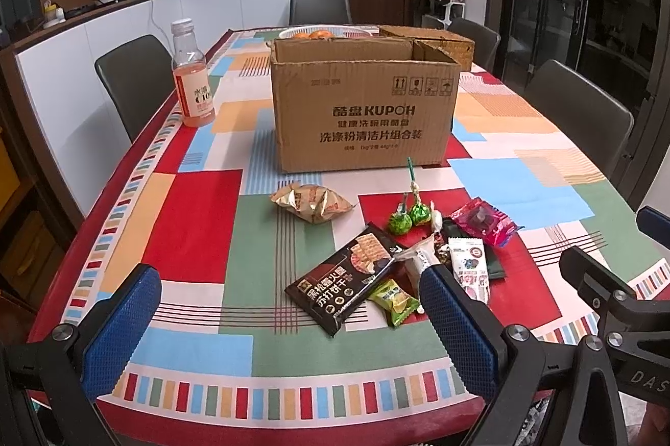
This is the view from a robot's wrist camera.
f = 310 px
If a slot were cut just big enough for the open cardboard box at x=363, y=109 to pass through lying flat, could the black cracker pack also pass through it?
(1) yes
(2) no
1
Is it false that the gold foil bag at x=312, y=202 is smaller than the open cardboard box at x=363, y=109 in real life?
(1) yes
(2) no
2
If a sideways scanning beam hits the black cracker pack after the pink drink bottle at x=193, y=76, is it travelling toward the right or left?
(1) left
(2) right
2
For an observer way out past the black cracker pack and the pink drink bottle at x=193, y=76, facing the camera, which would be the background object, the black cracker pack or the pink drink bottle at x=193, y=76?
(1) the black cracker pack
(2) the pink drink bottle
1
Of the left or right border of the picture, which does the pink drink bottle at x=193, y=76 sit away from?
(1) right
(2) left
1
